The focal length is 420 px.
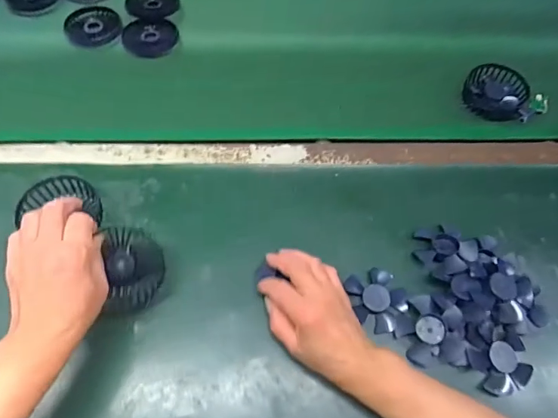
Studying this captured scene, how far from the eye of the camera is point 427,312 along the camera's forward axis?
456 millimetres

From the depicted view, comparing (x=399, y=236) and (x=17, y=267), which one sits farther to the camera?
(x=399, y=236)

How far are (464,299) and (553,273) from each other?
5.79 inches

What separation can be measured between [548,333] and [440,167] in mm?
220

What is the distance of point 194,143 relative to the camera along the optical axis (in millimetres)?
583

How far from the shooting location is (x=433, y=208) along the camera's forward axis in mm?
529

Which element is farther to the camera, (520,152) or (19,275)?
(520,152)

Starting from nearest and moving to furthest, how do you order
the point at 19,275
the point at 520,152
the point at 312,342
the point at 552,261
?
the point at 19,275
the point at 312,342
the point at 552,261
the point at 520,152

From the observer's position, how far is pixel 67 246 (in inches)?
14.21

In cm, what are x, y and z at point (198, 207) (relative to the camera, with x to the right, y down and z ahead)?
(-9.9, -0.1, 51.9)

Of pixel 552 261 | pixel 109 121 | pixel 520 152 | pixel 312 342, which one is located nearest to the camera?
pixel 312 342

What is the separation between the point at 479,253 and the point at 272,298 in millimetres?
259

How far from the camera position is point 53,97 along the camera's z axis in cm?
64.2

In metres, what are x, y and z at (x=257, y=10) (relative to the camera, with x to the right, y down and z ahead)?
(-0.042, -0.391, 0.834)

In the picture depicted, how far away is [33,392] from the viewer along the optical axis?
335mm

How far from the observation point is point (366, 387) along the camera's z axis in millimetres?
396

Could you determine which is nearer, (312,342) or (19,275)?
(19,275)

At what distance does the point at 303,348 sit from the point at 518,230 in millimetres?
328

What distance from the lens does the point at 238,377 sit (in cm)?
43.5

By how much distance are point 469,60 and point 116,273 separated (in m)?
0.601

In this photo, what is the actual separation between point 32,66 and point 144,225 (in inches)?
13.55

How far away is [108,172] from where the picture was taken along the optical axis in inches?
21.46

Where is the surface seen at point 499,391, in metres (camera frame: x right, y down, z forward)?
(0.219, 0.182, 0.417)
